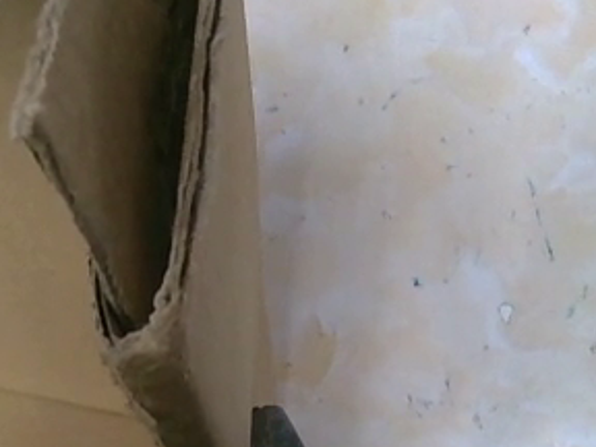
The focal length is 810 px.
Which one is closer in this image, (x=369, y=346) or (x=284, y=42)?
(x=369, y=346)

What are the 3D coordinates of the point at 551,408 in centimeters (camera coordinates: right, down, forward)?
(7.0, 5.1, 22.3)

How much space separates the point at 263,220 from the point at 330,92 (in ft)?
0.14

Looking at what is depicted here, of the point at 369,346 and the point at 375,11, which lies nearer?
the point at 369,346

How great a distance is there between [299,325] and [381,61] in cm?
8.4

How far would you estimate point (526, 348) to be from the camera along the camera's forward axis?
0.23 metres

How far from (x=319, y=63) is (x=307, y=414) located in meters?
0.11

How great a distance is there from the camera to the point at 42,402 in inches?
9.34

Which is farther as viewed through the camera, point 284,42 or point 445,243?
point 284,42

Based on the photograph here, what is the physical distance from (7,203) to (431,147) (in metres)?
0.12

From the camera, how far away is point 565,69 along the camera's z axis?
0.24 meters

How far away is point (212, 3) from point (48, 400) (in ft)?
0.60

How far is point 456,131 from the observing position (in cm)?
24.5

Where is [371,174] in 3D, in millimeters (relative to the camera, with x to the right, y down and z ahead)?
(21, -14, 245)

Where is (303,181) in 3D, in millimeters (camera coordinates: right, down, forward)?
(1, -12, 247)

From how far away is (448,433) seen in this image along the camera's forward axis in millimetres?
224

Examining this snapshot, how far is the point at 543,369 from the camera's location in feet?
0.74

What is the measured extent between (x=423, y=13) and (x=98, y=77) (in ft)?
0.65

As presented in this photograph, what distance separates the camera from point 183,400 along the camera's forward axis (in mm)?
73

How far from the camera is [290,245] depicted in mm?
243

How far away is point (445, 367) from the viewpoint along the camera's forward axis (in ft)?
0.75
